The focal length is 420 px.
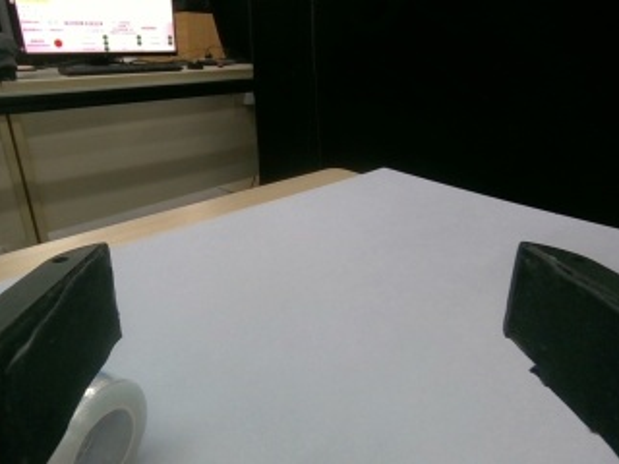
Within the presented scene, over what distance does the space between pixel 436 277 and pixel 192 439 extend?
9.81 inches

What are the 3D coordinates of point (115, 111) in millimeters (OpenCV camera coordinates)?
(-677, -422, 1395)

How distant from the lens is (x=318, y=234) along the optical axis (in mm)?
445

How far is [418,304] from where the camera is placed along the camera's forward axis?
34.0cm

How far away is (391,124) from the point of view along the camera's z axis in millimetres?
1014

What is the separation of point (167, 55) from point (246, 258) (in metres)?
1.503

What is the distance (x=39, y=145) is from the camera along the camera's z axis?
1.238 meters

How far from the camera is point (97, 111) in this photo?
1351 mm

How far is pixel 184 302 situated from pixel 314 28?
1006 mm

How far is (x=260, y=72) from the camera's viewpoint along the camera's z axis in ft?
4.454

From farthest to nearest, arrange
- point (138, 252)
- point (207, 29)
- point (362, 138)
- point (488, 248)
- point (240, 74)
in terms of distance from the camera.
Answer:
point (207, 29)
point (240, 74)
point (362, 138)
point (488, 248)
point (138, 252)

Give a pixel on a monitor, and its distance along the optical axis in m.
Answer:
[95, 24], 1.381 m

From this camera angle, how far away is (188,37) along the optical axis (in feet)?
5.618

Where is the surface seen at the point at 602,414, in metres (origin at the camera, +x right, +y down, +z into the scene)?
(0.048, 0.030, 0.074)

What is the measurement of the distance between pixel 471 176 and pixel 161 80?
1.018 metres

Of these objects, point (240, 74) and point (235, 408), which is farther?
point (240, 74)

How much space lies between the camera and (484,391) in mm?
259

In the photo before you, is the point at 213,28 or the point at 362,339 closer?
the point at 362,339
